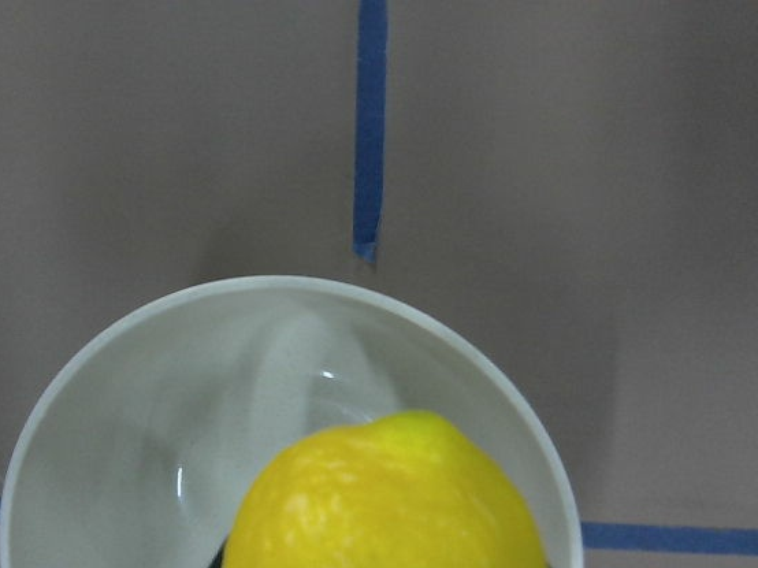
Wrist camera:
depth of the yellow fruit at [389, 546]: 115 mm.
